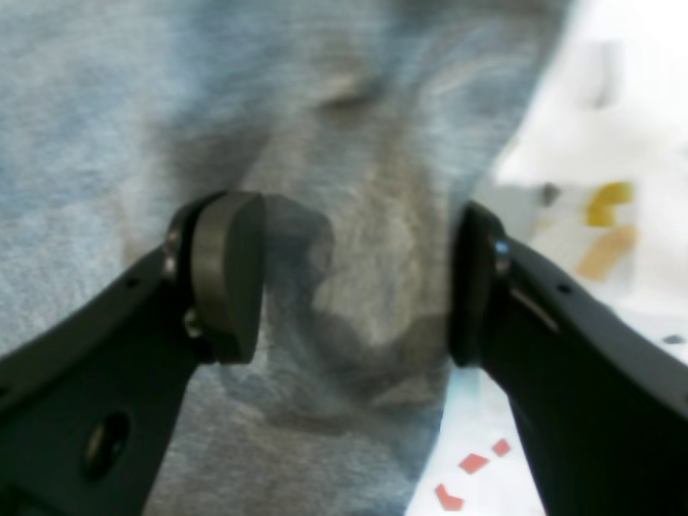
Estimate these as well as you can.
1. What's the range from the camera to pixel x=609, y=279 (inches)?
3.7
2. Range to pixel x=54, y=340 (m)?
0.064
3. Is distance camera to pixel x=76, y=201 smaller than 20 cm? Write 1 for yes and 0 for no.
1
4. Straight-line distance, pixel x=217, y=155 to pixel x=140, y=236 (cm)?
3.3
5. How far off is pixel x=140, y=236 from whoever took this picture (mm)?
110
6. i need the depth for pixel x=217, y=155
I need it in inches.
4.0
